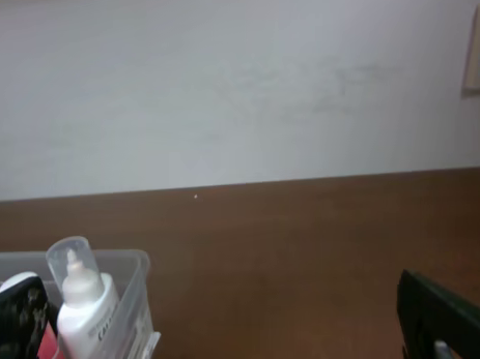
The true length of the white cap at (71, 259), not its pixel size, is 0.050 m.
